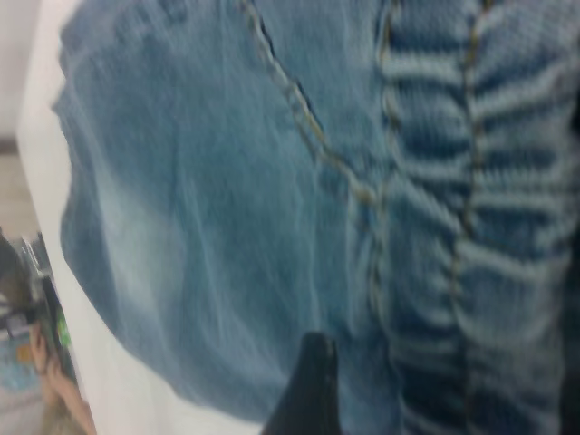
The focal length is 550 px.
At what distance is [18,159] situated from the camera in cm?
105.0

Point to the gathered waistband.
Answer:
(471, 208)

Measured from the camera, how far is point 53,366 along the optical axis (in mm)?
2197

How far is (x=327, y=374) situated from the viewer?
0.102 m

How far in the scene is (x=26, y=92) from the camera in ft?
2.551

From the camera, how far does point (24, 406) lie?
3028 mm

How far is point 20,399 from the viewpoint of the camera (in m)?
3.009
